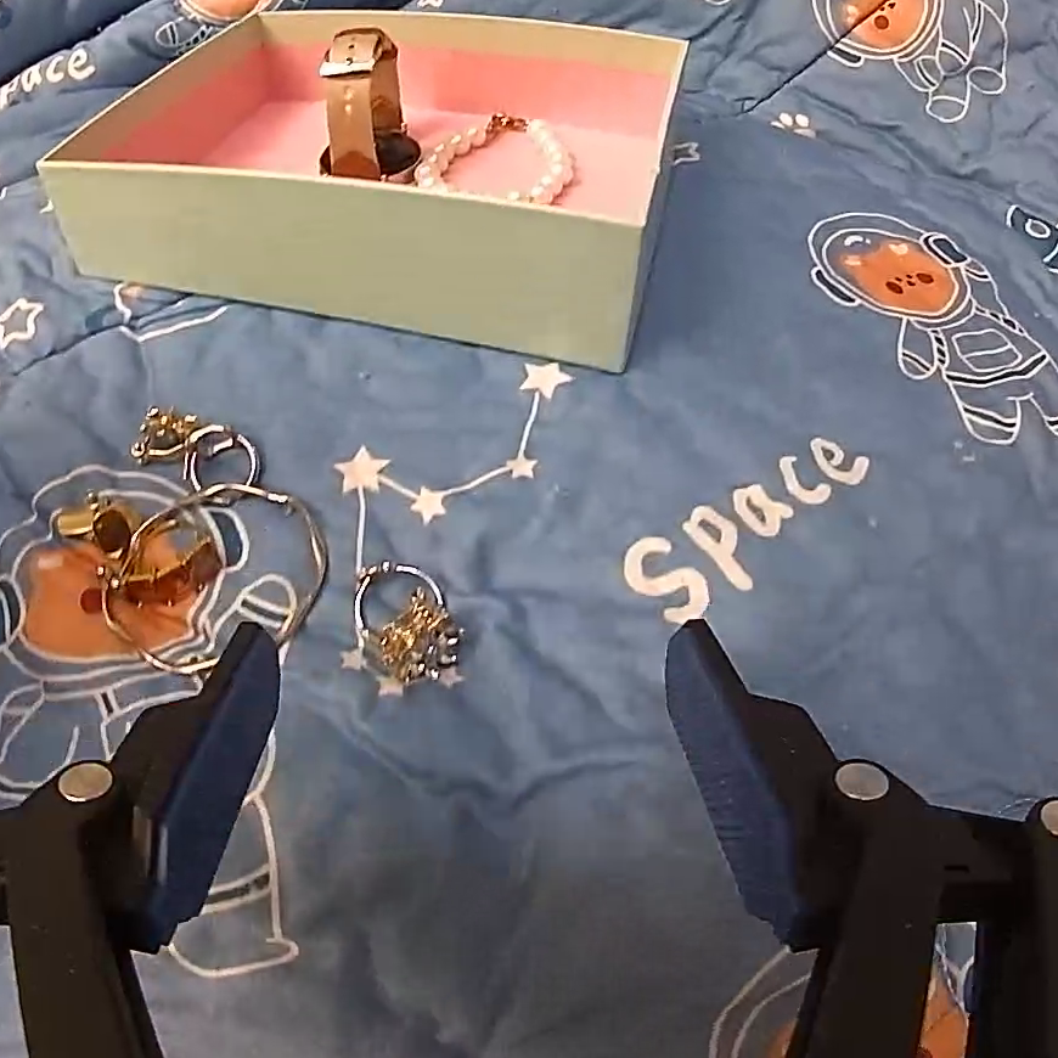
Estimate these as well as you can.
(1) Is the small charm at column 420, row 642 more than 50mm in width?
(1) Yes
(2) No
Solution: 2
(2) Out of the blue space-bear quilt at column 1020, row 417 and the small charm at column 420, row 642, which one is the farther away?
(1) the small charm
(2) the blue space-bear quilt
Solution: 2
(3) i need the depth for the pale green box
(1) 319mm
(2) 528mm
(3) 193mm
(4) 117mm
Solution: 3
